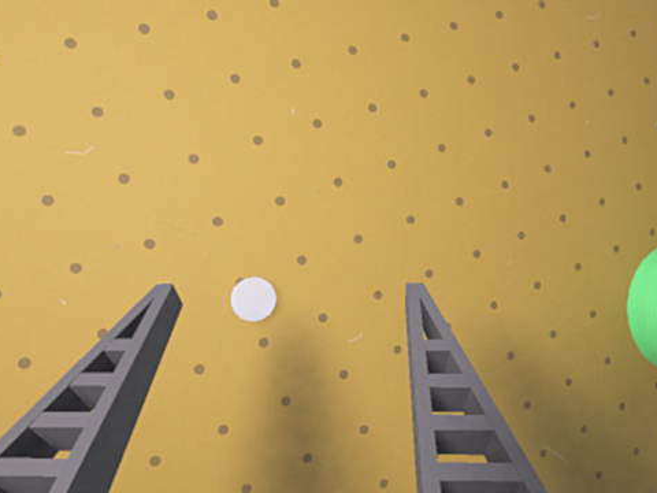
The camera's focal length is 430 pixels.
What distance separates point (489, 366) from the camera?
20.1 centimetres
Let me know the depth of the coin at (253, 299).
17.9 centimetres
The coin at (253, 299) is how far from point (526, 156)?
14.9 centimetres
How far back from the lens is point (650, 273)?
21.1 centimetres
distance from camera to point (397, 396)?
19.2 centimetres
